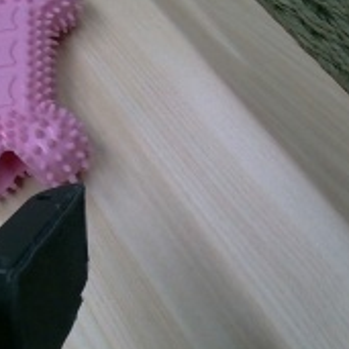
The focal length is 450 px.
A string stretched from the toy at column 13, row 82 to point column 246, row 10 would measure 12 cm.
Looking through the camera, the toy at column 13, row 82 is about 18 cm away.
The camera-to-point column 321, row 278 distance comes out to 16 cm.
